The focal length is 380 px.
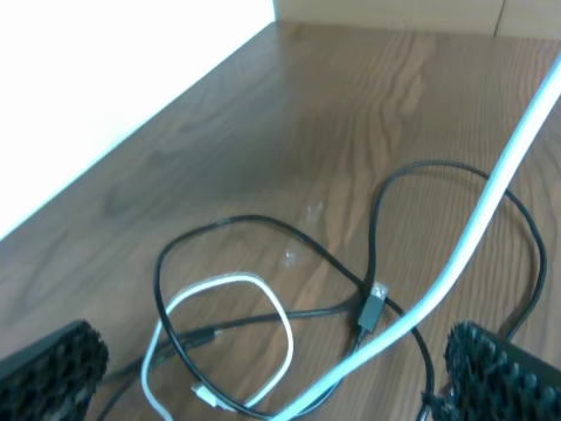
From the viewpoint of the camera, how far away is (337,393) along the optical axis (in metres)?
0.262

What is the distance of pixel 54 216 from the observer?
42.7 centimetres

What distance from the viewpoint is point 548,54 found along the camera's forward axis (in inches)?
22.34

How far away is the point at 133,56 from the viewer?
513 mm

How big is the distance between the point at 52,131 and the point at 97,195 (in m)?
0.090

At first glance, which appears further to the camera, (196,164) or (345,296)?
(196,164)

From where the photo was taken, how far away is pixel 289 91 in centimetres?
57.3

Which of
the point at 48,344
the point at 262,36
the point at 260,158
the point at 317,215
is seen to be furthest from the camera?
the point at 262,36

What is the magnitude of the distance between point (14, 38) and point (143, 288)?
11.36 inches

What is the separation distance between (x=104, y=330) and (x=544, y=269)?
1.209 feet

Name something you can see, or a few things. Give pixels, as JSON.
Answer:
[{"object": "taut white cable", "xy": [484, 199]}]

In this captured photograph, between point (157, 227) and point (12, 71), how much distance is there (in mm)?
218

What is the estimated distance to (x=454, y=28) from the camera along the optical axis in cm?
64.8

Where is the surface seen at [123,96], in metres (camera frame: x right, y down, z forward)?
(-0.214, -0.155, 0.514)

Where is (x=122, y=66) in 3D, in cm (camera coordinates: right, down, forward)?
(-21.1, -19.2, 50.2)

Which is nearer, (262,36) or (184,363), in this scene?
(184,363)

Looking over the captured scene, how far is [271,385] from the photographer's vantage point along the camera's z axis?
27.1cm

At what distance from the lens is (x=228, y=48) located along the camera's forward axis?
69.3cm
